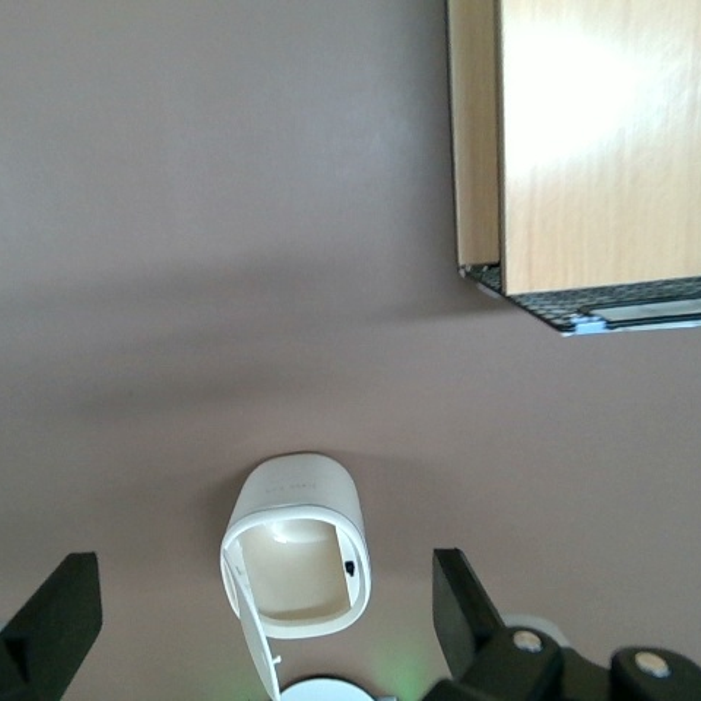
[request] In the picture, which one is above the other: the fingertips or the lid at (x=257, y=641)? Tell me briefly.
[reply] The fingertips appear above the lid at (x=257, y=641) in the picture.
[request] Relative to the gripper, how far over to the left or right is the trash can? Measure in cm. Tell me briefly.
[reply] 2.9 centimeters left, more or less.
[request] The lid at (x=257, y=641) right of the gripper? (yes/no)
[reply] No
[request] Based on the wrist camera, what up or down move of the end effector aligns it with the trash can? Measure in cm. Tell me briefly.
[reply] About 22.6 centimeters down.
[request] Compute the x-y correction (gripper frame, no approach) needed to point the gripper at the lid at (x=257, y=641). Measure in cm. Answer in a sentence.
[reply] Shift 3.9 centimeters left and 26.4 centimeters down.
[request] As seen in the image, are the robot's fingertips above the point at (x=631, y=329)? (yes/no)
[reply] No.
